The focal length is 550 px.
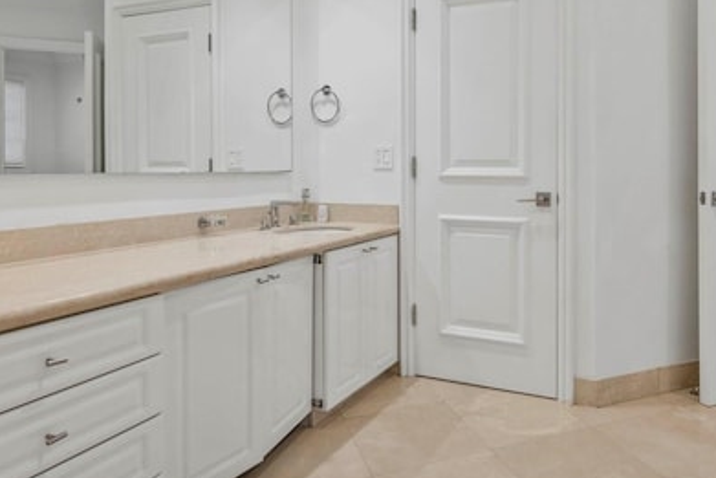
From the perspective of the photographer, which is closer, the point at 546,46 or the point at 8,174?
the point at 8,174

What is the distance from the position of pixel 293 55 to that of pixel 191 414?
1930 millimetres

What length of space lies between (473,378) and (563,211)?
94 cm

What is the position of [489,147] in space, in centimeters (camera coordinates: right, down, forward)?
(65, -45, 256)

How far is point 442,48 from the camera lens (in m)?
2.61

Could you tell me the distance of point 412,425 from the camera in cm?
236

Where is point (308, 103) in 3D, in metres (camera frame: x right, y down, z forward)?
(-0.26, -0.74, 2.99)

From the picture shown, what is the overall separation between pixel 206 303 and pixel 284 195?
1.31 metres

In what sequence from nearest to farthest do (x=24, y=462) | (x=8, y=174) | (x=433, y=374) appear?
(x=24, y=462), (x=8, y=174), (x=433, y=374)

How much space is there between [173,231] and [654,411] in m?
2.22

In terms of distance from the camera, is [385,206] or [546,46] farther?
[385,206]

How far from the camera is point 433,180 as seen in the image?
2.71m

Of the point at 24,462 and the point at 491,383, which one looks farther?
the point at 491,383

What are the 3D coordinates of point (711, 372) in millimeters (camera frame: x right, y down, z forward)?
(1615, 613, 2345)

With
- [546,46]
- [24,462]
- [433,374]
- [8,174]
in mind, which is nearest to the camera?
[24,462]

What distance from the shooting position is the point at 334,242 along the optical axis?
88.8 inches

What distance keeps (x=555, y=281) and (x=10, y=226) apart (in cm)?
209

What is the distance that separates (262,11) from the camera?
2717 mm

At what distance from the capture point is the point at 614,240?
7.78 ft

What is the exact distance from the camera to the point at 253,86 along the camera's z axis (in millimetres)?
2721

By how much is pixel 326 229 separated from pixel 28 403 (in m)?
1.65

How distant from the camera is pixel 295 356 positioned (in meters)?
2.16

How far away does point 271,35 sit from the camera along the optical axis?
2785 mm
